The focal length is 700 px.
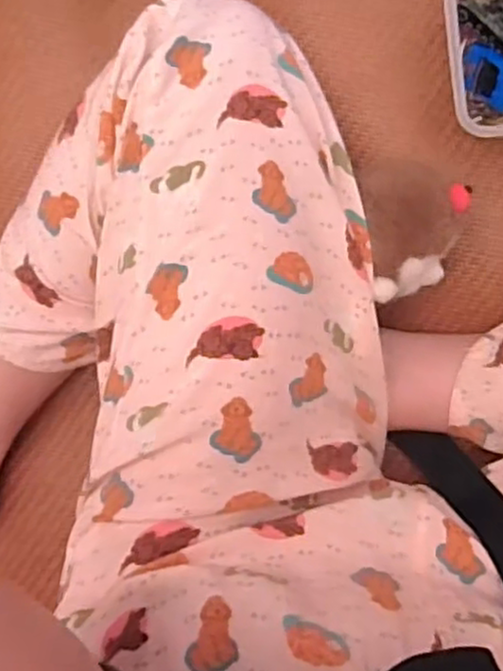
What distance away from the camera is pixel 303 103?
42.5 centimetres

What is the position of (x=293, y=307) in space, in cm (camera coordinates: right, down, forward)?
(2.6, -1.8, 41.0)

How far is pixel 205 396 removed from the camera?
1.278 feet

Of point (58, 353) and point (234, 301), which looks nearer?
point (234, 301)

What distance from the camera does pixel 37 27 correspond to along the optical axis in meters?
0.52

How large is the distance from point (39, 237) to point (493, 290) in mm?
320

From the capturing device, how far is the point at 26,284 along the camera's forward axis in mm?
468

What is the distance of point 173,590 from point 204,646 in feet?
0.10

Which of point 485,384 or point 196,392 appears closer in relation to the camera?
point 196,392

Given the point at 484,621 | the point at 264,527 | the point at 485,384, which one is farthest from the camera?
the point at 485,384

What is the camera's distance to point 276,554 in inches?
15.80

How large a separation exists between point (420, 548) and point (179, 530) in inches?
5.47

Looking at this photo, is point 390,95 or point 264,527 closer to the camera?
point 264,527

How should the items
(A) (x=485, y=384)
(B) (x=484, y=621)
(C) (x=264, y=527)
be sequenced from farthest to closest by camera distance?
(A) (x=485, y=384) → (C) (x=264, y=527) → (B) (x=484, y=621)

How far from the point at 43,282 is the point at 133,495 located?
0.505 feet

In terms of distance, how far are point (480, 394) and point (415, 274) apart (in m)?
0.10

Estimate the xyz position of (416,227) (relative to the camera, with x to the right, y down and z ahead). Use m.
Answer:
(0.105, -0.070, 0.431)

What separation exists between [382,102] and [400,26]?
5.6cm

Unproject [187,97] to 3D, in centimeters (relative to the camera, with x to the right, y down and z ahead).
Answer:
(-3.7, -14.3, 40.6)

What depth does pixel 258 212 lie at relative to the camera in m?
0.40

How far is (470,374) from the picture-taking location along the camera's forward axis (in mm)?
470

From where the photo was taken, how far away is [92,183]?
429 mm

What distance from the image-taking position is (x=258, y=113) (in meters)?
0.41
